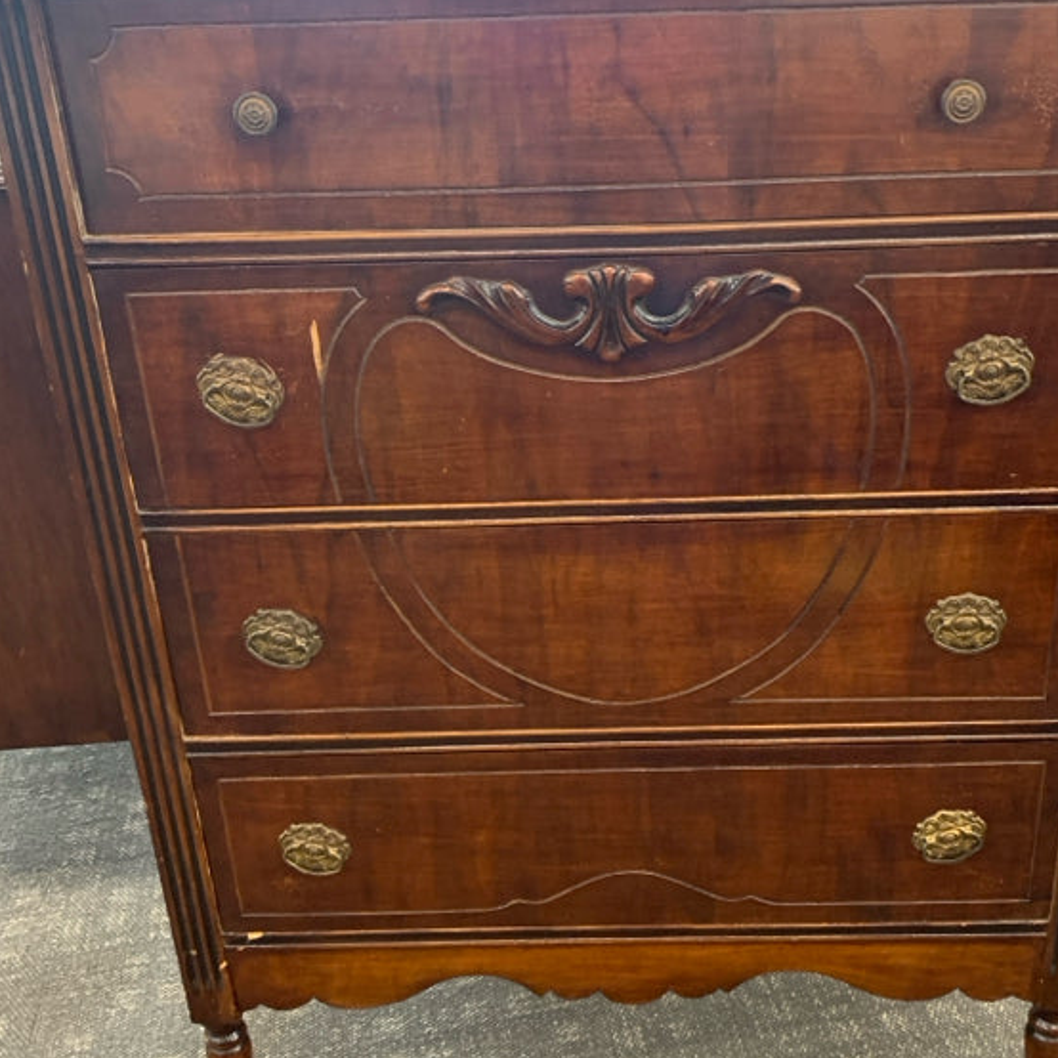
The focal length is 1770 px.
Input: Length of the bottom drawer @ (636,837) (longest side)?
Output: It's about 73 centimetres long.
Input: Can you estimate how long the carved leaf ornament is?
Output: 28 centimetres or so.
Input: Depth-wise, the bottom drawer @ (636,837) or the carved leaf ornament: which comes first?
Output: The carved leaf ornament.
